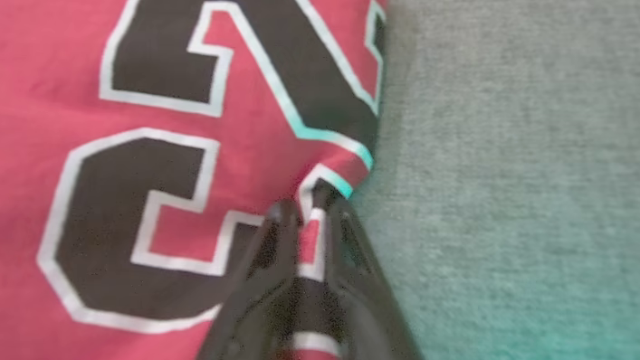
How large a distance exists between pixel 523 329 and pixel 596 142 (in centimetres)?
4.2

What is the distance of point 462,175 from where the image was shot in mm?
95

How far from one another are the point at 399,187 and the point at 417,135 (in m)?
0.014

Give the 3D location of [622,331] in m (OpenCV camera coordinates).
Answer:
(0.051, 0.025, 0.075)

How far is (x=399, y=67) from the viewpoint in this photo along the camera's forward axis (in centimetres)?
11.2

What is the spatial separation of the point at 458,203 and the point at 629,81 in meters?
0.047

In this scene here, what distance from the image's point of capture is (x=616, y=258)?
8.1 centimetres

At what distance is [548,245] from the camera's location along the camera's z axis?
8.5 cm

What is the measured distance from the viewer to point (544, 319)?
7.9cm

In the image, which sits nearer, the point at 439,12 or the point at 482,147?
the point at 482,147

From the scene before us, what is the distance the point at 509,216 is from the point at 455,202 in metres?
0.010

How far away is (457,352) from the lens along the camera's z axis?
0.080 m

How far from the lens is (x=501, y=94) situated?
0.103m

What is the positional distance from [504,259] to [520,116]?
0.109 ft

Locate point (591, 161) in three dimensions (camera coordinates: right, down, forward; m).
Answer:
(0.055, -0.004, 0.091)

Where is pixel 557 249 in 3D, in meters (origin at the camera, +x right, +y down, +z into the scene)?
(0.044, 0.013, 0.084)

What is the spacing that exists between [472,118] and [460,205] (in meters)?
0.022

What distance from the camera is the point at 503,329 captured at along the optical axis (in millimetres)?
80

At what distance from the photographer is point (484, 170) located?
0.095 m
